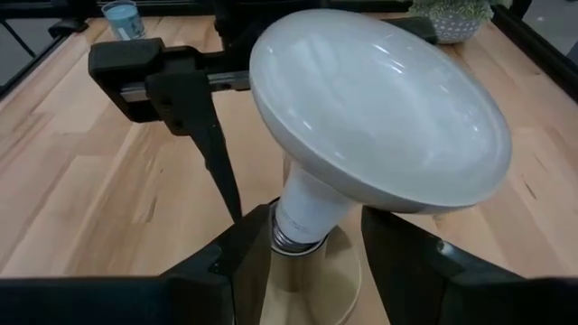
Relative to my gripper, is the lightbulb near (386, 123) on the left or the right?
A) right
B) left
A
